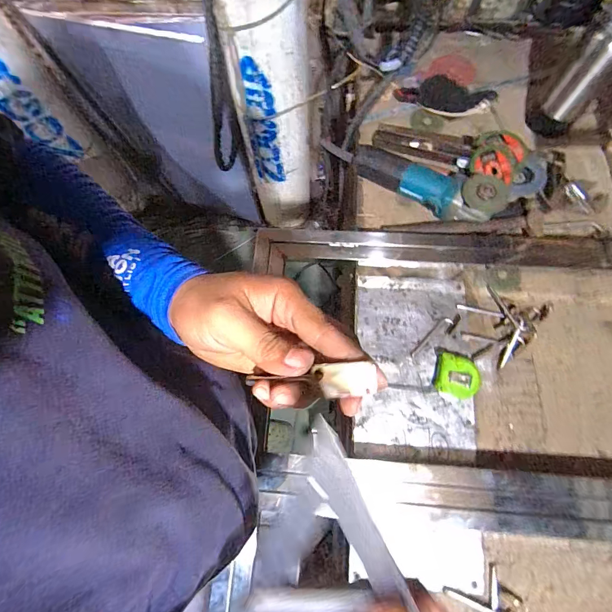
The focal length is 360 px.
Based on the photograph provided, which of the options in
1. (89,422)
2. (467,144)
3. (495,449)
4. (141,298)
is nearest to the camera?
(89,422)

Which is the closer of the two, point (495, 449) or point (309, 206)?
point (495, 449)

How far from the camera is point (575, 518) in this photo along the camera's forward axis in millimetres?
480

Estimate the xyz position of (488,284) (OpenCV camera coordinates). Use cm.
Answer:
(32.8, -4.1, 63.7)

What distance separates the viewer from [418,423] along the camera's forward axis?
1.895ft

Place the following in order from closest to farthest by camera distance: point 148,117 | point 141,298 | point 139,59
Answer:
1. point 141,298
2. point 139,59
3. point 148,117

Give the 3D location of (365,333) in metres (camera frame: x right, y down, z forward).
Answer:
(0.106, 0.046, 0.627)

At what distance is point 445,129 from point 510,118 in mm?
149

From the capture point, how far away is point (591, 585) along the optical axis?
502mm

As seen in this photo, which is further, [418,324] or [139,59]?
[139,59]

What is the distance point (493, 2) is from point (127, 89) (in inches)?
41.36

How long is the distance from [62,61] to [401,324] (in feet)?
4.244

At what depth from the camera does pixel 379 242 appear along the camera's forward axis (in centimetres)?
62.1

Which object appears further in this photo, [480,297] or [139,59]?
[139,59]

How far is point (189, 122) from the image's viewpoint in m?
1.180

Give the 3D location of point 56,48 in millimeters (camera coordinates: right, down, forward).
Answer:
(-740, -770, 1059)

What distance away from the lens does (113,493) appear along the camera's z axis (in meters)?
0.201

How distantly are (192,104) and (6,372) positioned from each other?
115.9cm

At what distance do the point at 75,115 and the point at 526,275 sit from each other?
1.505 meters

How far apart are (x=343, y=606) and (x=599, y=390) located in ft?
1.886

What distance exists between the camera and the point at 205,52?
894 mm

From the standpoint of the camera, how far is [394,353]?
2.008ft

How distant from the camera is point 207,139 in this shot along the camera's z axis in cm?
123.3
